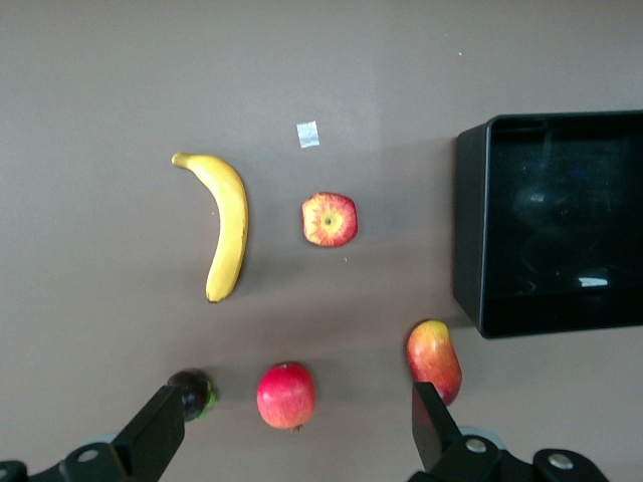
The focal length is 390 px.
If I exchange the positions of the banana at (x=226, y=227) and the apple at (x=330, y=218), which way does the banana at (x=226, y=227) travel in this photo, left or right?
=> right
If the apple at (x=330, y=218)'s image x-coordinate (increasing rightward) were mistakenly reported using the banana at (x=226, y=227)'s, would the value be too small or too large?
=> too small
If I push the box at (x=471, y=220) from its left side, will it move toward the centre or away from the centre of the photo?
=> away from the centre
